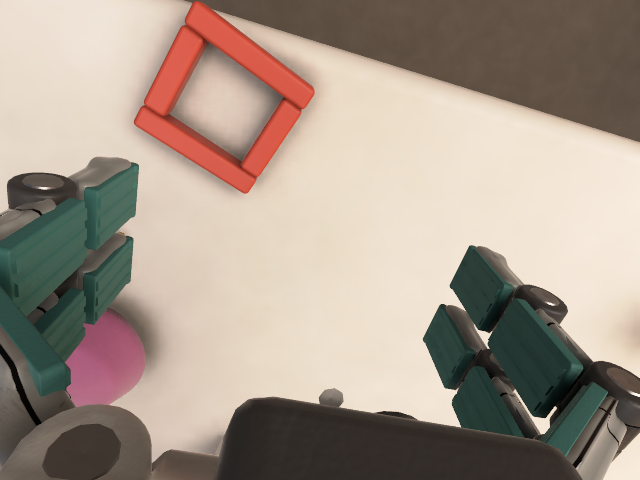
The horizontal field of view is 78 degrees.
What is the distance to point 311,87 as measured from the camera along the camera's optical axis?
0.246 m

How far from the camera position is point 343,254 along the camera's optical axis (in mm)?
319

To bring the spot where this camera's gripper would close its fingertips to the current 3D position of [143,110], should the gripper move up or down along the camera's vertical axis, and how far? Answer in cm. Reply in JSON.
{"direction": "up", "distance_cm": 9.0}

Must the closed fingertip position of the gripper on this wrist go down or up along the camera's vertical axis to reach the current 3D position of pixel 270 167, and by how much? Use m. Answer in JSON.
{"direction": "up", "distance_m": 0.061}

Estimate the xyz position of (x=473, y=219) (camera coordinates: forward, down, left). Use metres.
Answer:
(0.309, -0.016, -0.121)

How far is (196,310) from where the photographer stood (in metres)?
0.339

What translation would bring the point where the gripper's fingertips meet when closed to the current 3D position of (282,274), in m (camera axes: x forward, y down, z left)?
(0.176, 0.020, 0.023)

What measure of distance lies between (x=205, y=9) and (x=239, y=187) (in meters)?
0.107

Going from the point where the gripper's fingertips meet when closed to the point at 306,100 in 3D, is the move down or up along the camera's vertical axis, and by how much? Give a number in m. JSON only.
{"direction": "up", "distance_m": 0.096}

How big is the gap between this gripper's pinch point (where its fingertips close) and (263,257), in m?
0.172

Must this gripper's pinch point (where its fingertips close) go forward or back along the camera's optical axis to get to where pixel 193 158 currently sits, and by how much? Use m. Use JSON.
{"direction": "forward", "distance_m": 0.112}

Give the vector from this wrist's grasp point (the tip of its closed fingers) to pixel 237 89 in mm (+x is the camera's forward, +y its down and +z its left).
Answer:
(110, -108, 47)

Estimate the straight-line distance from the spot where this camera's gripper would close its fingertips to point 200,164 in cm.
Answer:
14.7

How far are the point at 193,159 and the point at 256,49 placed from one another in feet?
0.265

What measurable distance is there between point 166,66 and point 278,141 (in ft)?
0.259

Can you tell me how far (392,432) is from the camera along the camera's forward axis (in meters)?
0.032

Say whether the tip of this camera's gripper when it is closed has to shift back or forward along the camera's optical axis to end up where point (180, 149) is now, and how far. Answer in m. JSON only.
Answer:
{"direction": "forward", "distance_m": 0.109}

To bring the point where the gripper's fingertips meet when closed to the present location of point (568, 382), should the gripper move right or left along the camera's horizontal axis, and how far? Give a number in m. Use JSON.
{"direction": "right", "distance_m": 0.069}

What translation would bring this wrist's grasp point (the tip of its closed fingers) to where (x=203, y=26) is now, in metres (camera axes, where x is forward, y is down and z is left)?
(0.077, -0.132, 0.059)

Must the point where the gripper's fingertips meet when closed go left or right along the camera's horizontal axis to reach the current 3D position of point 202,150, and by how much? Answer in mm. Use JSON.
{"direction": "left", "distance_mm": 69}
